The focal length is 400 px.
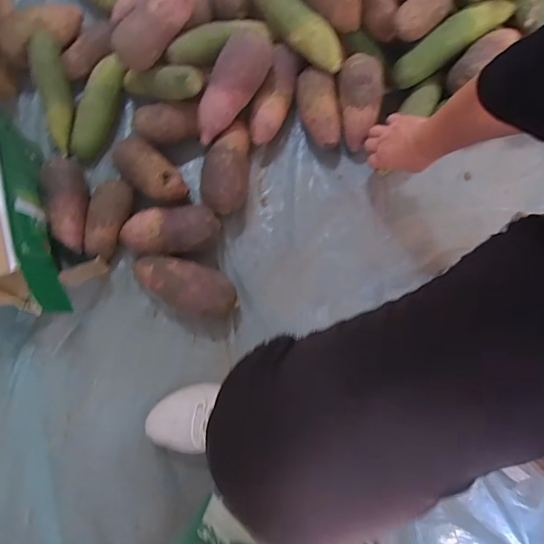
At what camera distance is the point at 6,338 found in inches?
25.53

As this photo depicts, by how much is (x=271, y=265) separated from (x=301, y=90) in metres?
0.305

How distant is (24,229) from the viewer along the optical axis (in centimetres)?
58.0

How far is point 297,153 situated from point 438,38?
0.295 metres

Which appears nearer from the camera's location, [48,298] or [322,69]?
[48,298]

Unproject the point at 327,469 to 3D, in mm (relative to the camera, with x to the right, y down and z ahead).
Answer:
(34, 118, 239)

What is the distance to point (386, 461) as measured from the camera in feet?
0.787

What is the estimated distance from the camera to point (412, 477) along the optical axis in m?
0.236

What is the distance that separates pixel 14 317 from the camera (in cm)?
66.8

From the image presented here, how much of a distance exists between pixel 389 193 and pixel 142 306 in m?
0.472

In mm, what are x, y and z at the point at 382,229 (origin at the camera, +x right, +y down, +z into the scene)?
(191, -74, 698)

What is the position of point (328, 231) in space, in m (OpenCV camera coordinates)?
(0.098, -0.071, 0.698)

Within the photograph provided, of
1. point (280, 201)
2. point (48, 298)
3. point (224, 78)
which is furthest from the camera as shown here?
point (280, 201)

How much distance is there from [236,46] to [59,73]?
32.0cm

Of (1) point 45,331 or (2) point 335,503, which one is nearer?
(2) point 335,503

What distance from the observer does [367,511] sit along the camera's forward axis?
21.9 centimetres

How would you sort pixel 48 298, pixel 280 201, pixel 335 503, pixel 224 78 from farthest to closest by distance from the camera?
1. pixel 280 201
2. pixel 224 78
3. pixel 48 298
4. pixel 335 503

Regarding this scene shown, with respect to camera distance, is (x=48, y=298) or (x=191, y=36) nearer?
(x=48, y=298)

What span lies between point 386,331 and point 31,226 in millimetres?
547

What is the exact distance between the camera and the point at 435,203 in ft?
2.363

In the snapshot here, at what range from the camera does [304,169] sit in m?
0.713

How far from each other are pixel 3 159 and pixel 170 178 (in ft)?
0.768

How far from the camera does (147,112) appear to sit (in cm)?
66.4
